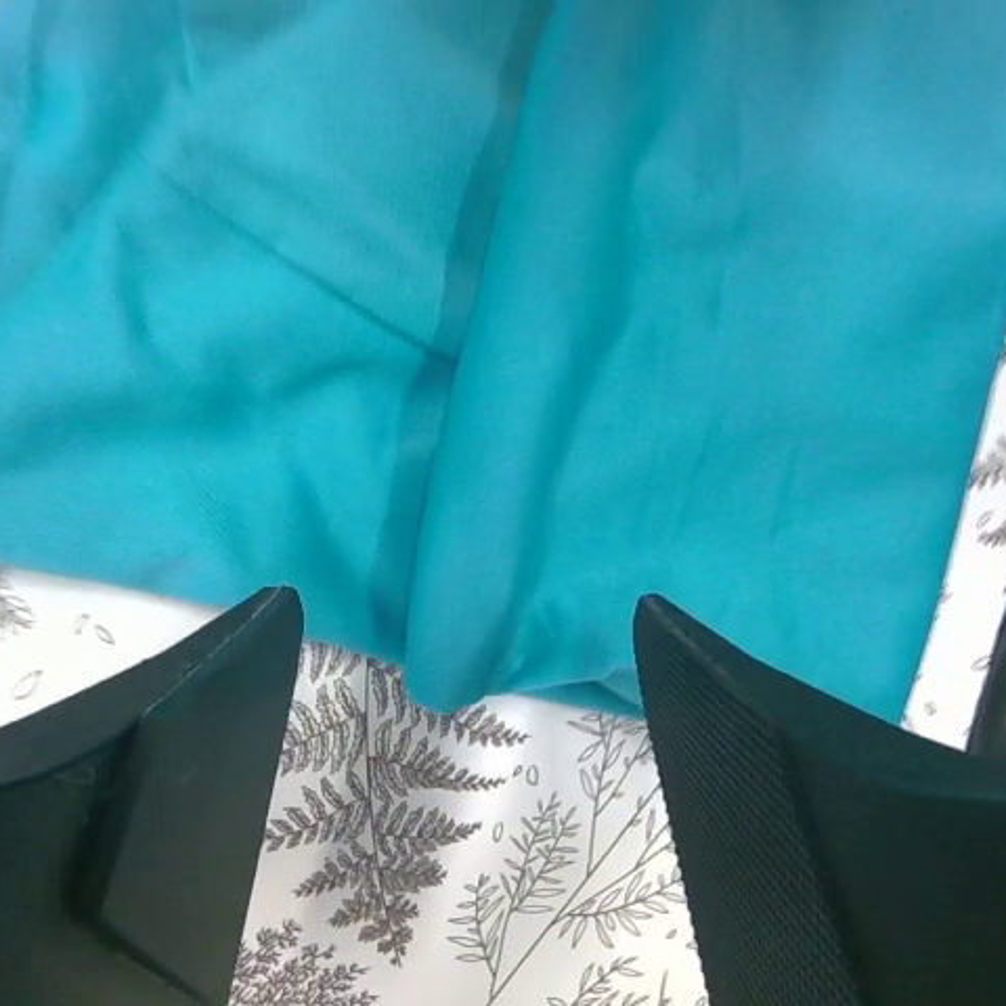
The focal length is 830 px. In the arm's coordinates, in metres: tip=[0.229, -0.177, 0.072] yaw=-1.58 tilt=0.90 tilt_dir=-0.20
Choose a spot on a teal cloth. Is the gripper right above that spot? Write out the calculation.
Teal cloth: at (480, 323)
Where the gripper would land: (432, 594)
Offset right in the image ≈ 0.010 m
Offset up in the image ≈ 0.058 m
Image right, in the arm's axes = (cos(yaw), sin(yaw)) = (cos(-1.58), sin(-1.58)) = (-0.009, -1.000)
Image up, in the arm's axes = (-sin(yaw), cos(yaw)) = (1.000, -0.009)
Move = offset right × image right + offset up × image up = 0.010 × (-0.009, -1.000) + 0.058 × (1.000, -0.009) = (0.058, -0.011) m
New position = tip + move = (0.229, -0.177) + (0.058, -0.011) = (0.287, -0.188) m
Length of the move = √(0.058² + (-0.011)²) = 0.059 m
Lined up (within 0.02 m)? 0.059 ≥ 0.02, so no
